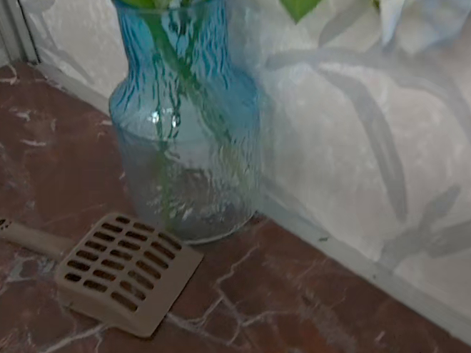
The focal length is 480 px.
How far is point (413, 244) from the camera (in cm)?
41.2
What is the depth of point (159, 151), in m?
0.40
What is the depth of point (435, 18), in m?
0.23
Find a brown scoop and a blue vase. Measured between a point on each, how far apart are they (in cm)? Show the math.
Brown scoop: at (123, 272), depth ≈ 38.4 cm
Blue vase: at (184, 127), depth ≈ 39.3 cm
Offset across the image ≈ 11.9 cm
Depth offset = 39.3 − 38.4 = 0.9 cm
Total distance = √(offset across the image² + depth offset²) = √(11.9² + 0.9²) = 11.9 cm
